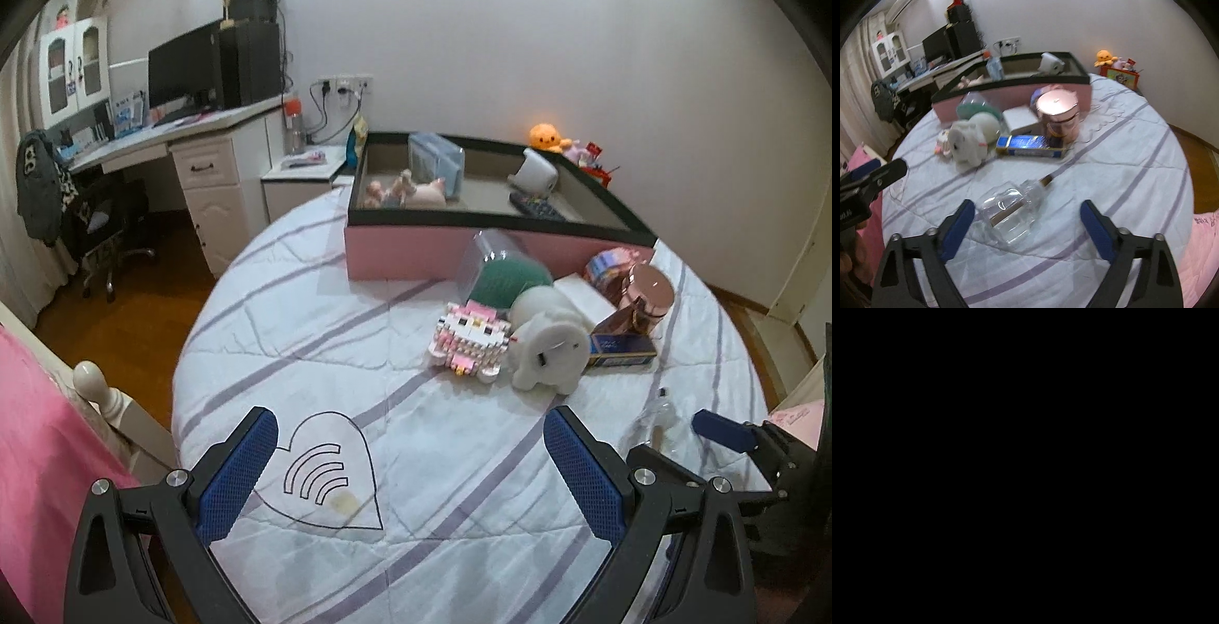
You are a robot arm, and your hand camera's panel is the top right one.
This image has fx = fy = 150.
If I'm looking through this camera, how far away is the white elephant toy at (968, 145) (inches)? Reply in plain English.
The white elephant toy at (968, 145) sits about 5.7 inches away.
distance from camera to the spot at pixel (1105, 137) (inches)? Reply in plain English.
The camera is 6.5 inches from the spot at pixel (1105, 137).
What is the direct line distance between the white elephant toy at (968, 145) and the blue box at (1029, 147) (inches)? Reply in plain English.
About 2.6 inches.
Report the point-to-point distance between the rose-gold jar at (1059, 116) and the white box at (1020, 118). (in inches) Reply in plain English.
2.4 inches or so.
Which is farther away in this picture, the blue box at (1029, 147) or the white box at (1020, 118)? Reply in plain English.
That would be the white box.
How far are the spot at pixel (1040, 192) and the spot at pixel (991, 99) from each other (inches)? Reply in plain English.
~6.4 inches
